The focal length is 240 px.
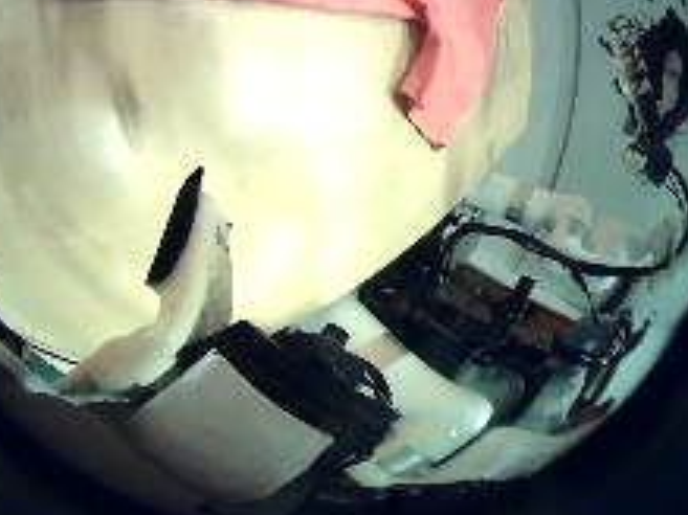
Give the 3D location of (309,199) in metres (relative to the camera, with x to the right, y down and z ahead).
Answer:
(-0.030, -0.050, 0.214)

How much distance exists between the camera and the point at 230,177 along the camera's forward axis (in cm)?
15.5

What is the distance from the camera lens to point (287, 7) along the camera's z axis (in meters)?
0.088

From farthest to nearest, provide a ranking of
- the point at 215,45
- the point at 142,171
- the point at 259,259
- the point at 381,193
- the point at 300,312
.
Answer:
the point at 300,312
the point at 381,193
the point at 259,259
the point at 142,171
the point at 215,45

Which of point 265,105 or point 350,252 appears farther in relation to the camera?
point 350,252

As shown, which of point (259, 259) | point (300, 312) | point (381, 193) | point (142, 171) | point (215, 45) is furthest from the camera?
point (300, 312)

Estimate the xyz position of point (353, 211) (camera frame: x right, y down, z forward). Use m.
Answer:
(0.010, -0.048, 0.264)

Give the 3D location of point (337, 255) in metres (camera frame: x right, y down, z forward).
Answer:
(-0.007, -0.002, 0.299)

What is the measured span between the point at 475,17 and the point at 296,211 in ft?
1.166

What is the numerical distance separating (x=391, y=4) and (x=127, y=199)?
0.259 m

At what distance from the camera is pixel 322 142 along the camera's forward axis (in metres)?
0.181

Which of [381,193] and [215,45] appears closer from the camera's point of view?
[215,45]

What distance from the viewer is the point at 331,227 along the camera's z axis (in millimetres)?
258

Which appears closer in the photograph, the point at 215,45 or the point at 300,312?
the point at 215,45

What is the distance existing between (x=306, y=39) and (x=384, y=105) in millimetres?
107

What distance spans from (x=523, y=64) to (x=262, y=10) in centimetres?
70.9

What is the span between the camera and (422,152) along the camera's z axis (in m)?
0.283

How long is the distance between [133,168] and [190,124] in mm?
48

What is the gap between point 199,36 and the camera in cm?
7.7

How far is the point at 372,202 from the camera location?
0.903 ft

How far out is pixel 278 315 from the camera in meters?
0.314

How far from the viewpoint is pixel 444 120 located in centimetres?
27.7
